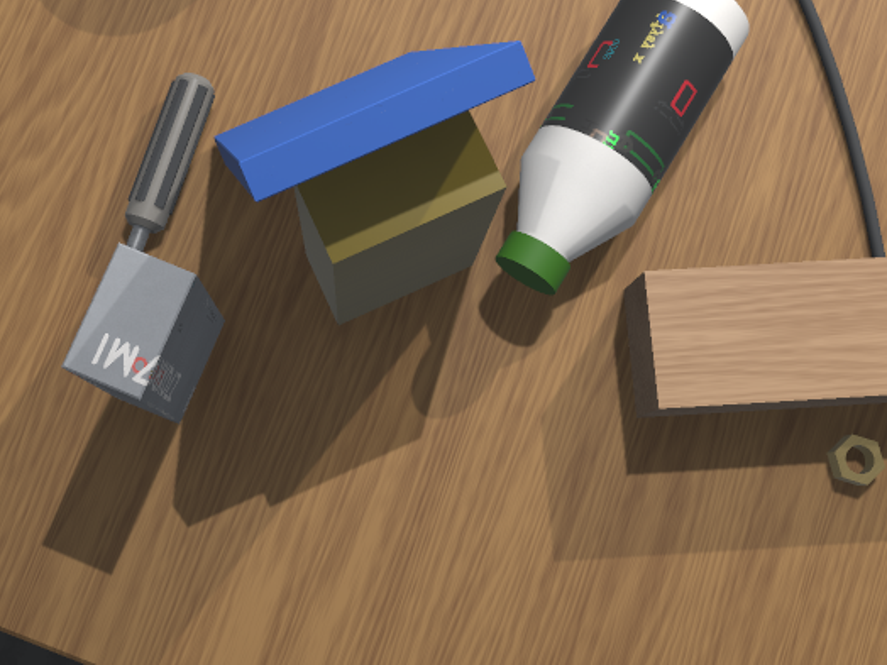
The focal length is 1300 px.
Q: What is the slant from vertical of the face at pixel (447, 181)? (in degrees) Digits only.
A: 90
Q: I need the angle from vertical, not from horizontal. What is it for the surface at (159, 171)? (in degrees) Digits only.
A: 83
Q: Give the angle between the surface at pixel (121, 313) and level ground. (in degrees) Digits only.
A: 0
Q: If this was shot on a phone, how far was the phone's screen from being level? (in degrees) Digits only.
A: 9
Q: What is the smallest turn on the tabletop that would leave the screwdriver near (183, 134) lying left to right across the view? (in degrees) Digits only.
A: 73
